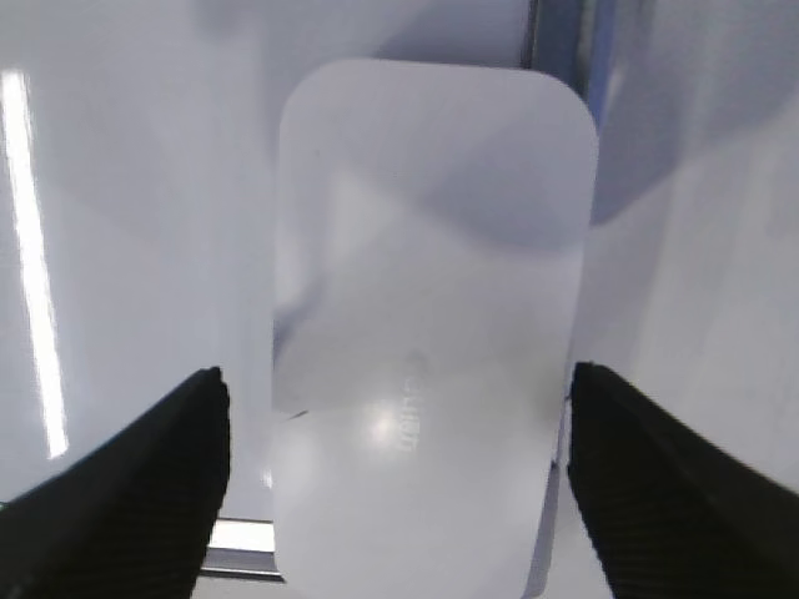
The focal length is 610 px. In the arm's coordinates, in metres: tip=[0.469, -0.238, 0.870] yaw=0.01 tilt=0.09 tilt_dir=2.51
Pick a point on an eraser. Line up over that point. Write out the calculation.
Eraser: pixel (432, 250)
Spot straight below the gripper: (398, 382)
Error right in the picture ~ 0.006 m
Error up in the picture ~ 0.028 m
Picture right, in the arm's axes = (cos(yaw), sin(yaw)) = (cos(0.01), sin(0.01)) = (1.000, 0.010)
Picture up, in the arm's axes = (-sin(yaw), cos(yaw)) = (-0.010, 1.000)
Move = error right * picture right + error up * picture up = 0.006 * (1.000, 0.010) + 0.028 * (-0.010, 1.000) = (0.006, 0.028) m
Goal = tip + move = (0.469, -0.238) + (0.006, 0.028) = (0.475, -0.210) m
Length of the move = sqrt(0.006**2 + 0.028**2) = 0.029 m
Lined up already (within 0.02 m)? 0.029 >= 0.02, so no
